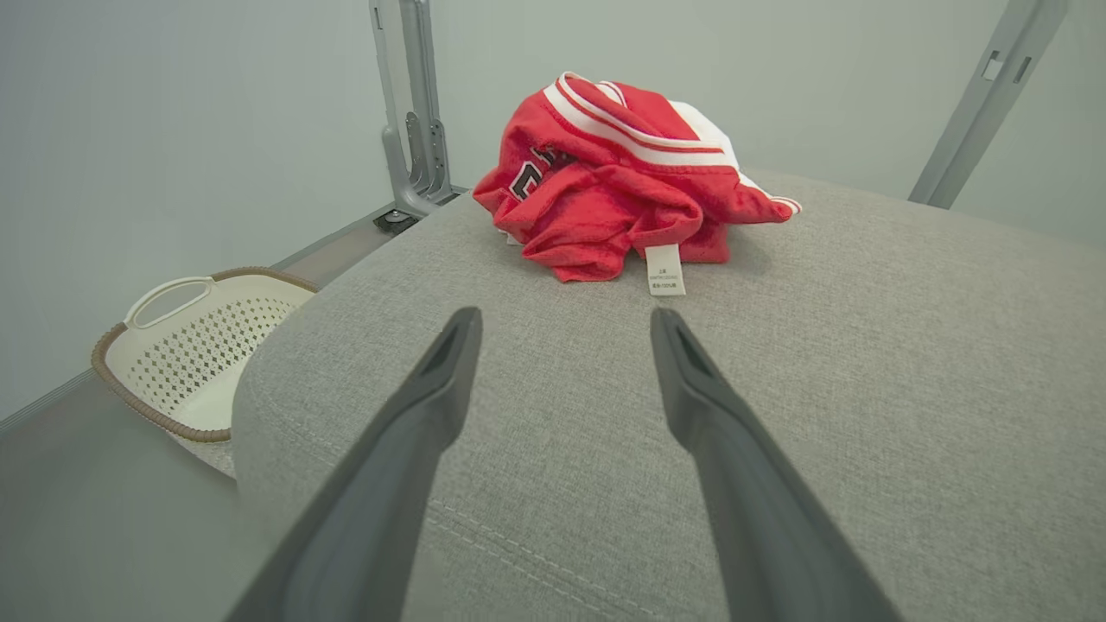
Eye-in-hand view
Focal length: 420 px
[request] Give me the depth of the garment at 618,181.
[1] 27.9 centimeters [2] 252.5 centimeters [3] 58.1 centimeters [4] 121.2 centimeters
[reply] [1] 27.9 centimeters
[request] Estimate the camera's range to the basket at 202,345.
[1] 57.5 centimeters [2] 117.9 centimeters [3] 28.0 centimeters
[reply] [1] 57.5 centimeters
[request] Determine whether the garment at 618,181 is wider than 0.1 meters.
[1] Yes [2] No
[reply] [1] Yes
